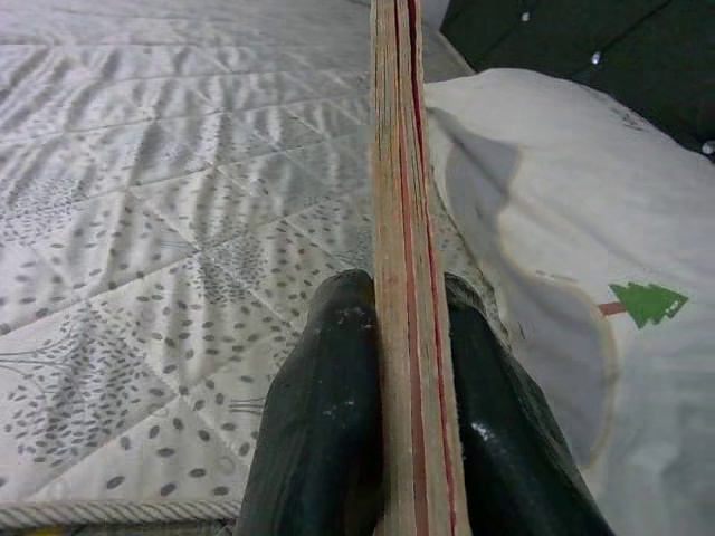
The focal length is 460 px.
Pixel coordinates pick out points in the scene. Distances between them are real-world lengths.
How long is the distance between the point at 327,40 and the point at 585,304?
788 millimetres

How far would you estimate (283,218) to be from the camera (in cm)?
44.8

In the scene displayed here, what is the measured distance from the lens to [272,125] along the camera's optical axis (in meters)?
0.58

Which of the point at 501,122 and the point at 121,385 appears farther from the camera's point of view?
the point at 501,122

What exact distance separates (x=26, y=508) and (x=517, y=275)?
37.6 cm

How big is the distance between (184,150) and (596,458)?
0.46m

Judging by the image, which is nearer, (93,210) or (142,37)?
(93,210)

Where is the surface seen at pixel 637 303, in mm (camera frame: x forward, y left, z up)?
(326, -201, -25)

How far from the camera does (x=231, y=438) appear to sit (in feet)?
0.90

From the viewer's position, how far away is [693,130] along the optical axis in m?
0.58

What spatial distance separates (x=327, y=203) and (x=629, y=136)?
1.054 ft

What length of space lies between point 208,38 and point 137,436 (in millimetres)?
664

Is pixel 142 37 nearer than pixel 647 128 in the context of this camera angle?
No

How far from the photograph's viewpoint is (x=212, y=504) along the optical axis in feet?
0.81

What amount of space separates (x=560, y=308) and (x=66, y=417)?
34.5 cm

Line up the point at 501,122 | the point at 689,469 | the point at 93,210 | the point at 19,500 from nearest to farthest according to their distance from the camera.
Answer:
the point at 19,500 → the point at 689,469 → the point at 93,210 → the point at 501,122

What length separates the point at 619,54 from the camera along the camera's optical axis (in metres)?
0.70

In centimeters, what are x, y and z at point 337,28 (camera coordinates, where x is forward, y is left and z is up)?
(100.2, 4.8, 53.4)

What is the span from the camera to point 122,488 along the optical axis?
9.38 inches

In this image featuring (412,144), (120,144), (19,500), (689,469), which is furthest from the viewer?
(120,144)

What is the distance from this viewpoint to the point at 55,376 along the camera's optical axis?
26.8 cm

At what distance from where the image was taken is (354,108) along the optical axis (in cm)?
71.1

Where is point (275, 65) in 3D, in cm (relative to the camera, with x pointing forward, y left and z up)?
(73.1, 13.7, 32.9)
